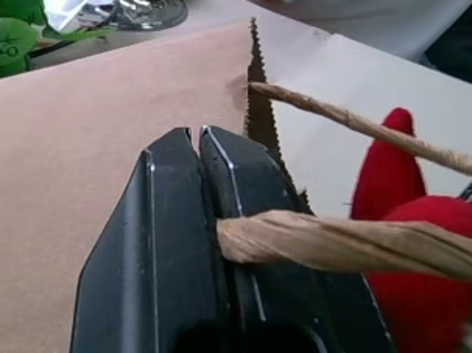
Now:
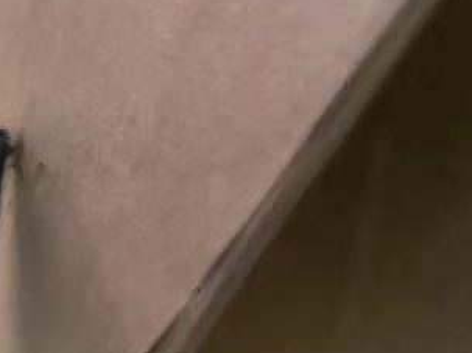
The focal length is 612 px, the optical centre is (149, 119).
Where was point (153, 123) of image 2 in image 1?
out of view
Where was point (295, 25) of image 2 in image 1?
out of view
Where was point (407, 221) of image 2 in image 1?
out of view
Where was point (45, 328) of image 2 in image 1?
out of view
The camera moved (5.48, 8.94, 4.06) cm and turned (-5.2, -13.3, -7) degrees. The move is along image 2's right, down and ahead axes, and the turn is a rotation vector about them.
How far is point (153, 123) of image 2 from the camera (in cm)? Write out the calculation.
Match in image 1: out of view, so can't triangulate
Estimated depth ≈ 7.0 cm
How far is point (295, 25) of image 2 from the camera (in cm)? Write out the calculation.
Match in image 1: out of view, so can't triangulate
Estimated depth ≈ 5.6 cm
